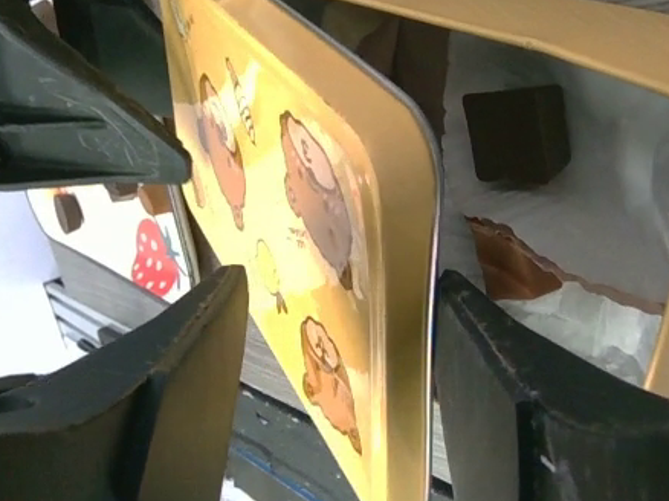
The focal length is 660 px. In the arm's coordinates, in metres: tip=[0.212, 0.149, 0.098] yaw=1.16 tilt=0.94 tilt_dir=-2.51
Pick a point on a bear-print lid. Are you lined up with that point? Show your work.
Bear-print lid: pixel (313, 190)
Spot straight below the gripper: (334, 279)
Offset right in the picture ≈ -0.004 m
Offset up in the picture ≈ 0.022 m
Picture right, in the arm's axes = (cos(yaw), sin(yaw)) = (cos(1.16), sin(1.16)) = (0.399, 0.917)
Picture up, in the arm's axes = (-sin(yaw), cos(yaw)) = (-0.917, 0.399)
Move = offset right × picture right + offset up × picture up = -0.004 × (0.399, 0.917) + 0.022 × (-0.917, 0.399) = (-0.022, 0.005) m
Goal = tip + move = (0.212, 0.149) + (-0.022, 0.005) = (0.190, 0.154) m
Distance to move = √((-0.022)² + 0.005²) = 0.023 m
Lined up (within 0.02 m)? 0.023 ≥ 0.02, so no
